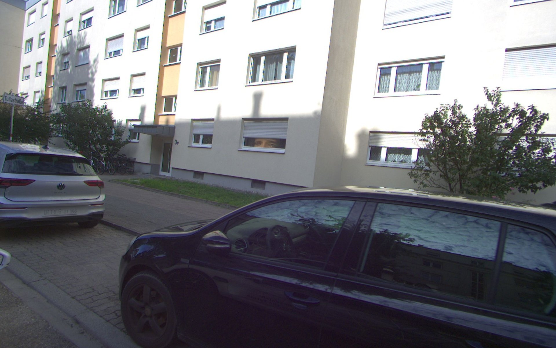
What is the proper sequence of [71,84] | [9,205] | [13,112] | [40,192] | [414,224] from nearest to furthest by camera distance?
[414,224], [9,205], [40,192], [13,112], [71,84]

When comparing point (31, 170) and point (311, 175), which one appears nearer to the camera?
point (31, 170)

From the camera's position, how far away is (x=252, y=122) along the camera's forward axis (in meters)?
12.6

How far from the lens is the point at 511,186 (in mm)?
7649

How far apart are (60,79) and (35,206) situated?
2703cm

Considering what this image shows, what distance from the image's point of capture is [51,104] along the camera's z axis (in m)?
25.5

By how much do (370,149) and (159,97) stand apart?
482 inches

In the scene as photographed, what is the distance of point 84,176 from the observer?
4915mm

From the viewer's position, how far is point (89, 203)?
486cm

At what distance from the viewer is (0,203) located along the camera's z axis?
402 cm

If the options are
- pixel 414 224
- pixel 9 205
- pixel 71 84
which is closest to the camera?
pixel 414 224

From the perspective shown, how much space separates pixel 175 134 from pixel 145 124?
10.2ft

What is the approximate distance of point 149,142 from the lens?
16.8m

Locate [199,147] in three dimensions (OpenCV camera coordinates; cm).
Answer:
(-399, -166, 1430)

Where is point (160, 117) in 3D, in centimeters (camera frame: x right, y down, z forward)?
(-695, -367, 1679)

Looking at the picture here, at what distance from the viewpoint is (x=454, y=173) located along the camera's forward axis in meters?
8.96

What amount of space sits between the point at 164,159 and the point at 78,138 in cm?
449

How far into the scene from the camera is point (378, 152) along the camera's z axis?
1245cm

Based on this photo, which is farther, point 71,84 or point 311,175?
point 71,84

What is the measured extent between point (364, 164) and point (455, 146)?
171 inches

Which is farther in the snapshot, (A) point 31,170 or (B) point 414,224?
(A) point 31,170

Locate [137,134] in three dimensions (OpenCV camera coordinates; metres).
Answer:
(-9.03, -2.89, 18.19)

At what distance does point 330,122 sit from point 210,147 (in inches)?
233
